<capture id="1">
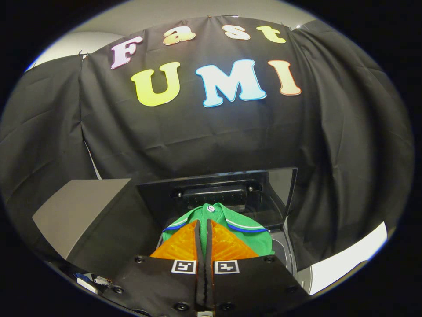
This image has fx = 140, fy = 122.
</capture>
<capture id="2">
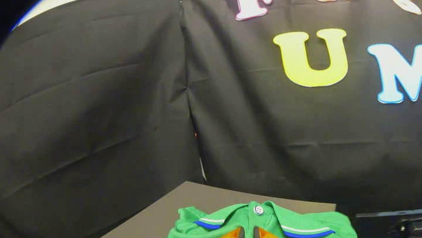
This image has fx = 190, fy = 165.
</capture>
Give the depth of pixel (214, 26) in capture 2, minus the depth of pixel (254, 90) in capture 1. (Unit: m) 0.205
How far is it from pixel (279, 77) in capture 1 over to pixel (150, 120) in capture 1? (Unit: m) 0.852
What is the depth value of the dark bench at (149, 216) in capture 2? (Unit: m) 0.333
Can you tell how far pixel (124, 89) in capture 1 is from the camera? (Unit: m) 0.721
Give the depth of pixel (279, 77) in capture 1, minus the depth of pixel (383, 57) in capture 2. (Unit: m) 0.150
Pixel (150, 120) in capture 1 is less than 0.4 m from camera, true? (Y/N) N
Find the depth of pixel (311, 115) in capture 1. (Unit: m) 0.712
